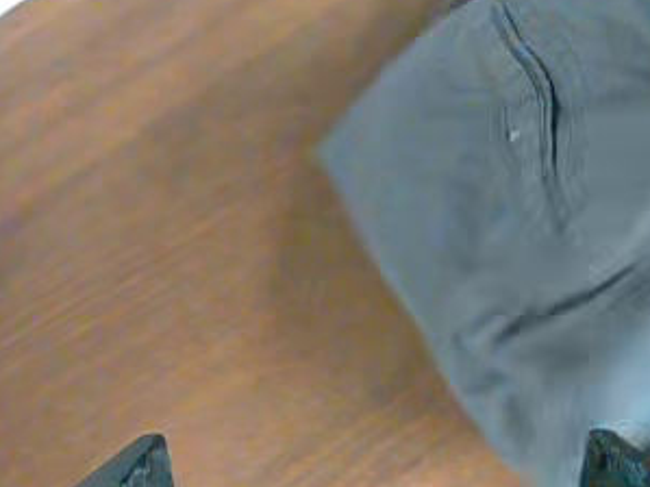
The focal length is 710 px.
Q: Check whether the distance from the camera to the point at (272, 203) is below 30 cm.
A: No.
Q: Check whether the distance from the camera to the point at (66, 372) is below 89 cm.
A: Yes.
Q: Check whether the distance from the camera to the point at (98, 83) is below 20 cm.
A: No.
